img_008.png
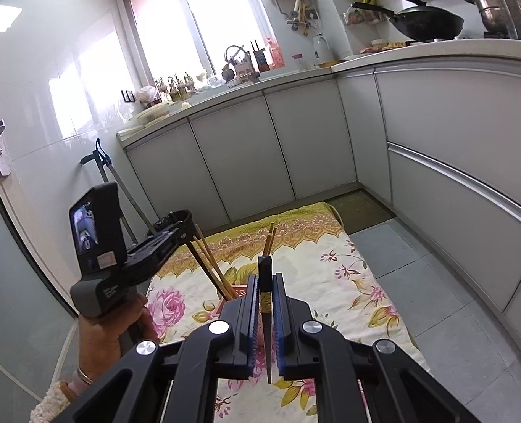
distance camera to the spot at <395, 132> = 77 centimeters
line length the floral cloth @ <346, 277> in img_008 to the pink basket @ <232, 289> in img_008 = 25 centimeters
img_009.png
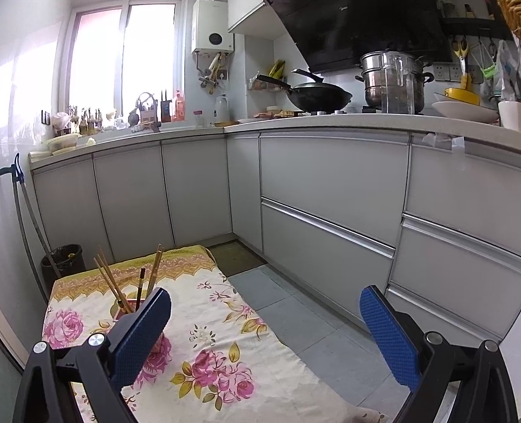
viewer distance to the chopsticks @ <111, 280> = 41 centimeters
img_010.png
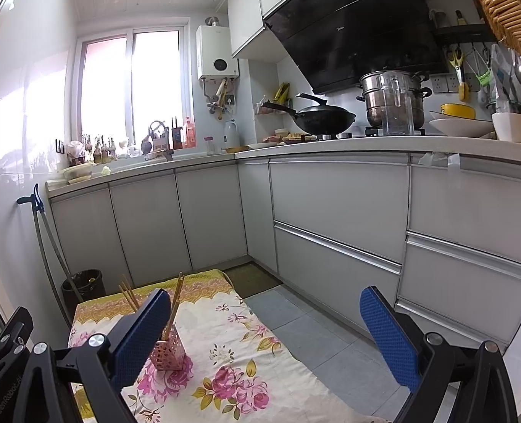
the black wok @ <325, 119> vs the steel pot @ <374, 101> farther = the black wok
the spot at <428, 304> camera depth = 51 centimeters
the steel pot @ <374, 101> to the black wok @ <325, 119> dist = 31 centimeters
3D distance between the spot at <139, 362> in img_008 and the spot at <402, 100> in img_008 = 90 centimeters
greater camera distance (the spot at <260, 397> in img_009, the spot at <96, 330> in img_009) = the spot at <96, 330> in img_009
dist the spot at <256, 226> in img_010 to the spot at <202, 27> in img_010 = 175 centimeters
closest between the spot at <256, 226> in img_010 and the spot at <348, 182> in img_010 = the spot at <348, 182> in img_010
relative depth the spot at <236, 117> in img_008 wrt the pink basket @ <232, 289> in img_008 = 70 centimeters
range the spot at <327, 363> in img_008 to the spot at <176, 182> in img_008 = 129 centimeters
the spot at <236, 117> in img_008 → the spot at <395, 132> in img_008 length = 75 centimeters
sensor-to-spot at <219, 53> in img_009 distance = 160 centimeters
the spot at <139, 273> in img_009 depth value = 69 centimeters
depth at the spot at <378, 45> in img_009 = 86 centimeters
